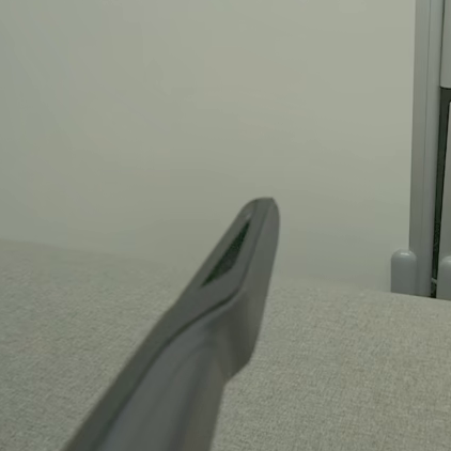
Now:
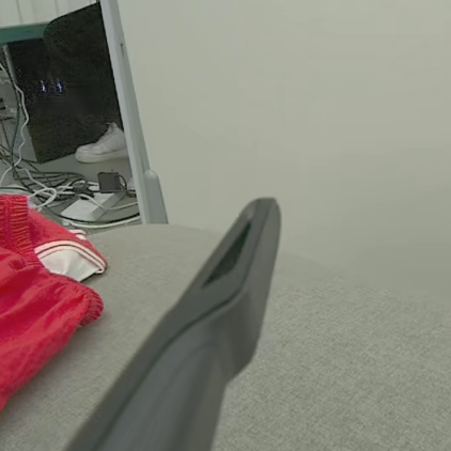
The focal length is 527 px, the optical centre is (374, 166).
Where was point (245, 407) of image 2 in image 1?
[38, 363]
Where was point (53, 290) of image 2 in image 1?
out of view
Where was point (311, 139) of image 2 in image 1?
[104, 143]
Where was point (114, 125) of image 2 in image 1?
out of view
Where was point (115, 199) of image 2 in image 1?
out of view
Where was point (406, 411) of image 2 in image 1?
hidden
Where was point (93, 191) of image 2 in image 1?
out of view
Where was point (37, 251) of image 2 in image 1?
out of view
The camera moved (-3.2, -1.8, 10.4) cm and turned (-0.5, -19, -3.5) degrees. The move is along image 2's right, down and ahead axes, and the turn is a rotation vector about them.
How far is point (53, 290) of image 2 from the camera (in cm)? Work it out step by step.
Match in image 1: out of view, so can't triangulate
Depth by eye ≈ 36.5 cm
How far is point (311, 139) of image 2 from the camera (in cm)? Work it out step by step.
Match in image 1: (104, 143)
Lens distortion: small
Corrected for the turn = (104, 143) rotated by (0.5, 19, 3.5) degrees = (300, 131)
Parallax in x = 300 − 311 = -11 px
Pixels from centre = 300 − 374 = -74 px
Depth = (focal length × move right − pixels from centre × move ahead) ÷ parallax = (527 × (-3.2) − (-74) × 10.4) ÷ (-11) = (-1686.4 − (-769.6)) ÷ (-11) = -916.8 ÷ (-11) = 83.3 cm
